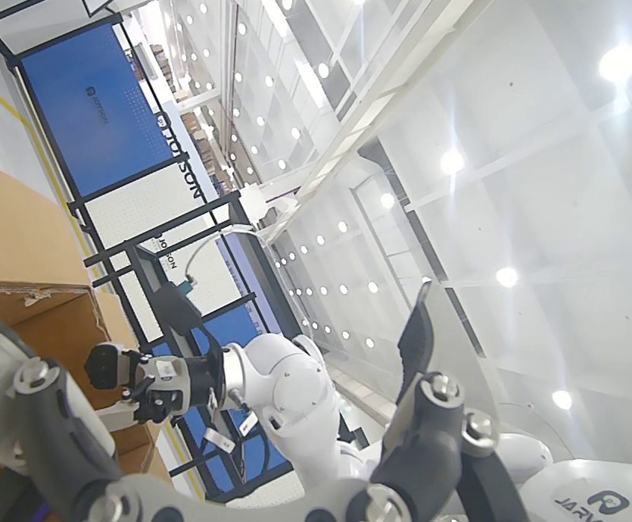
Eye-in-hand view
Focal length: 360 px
Question: Distance of pixel (446,208) relative to pixel (372,335), in feet?
Answer: 8.9ft

Question: Estimate the camera's range to pixel (617,60). Answer in feet.
Answer: 12.0ft

Question: Less than 52ft between the lens and pixel (381,261)? Return a boolean.
Answer: true

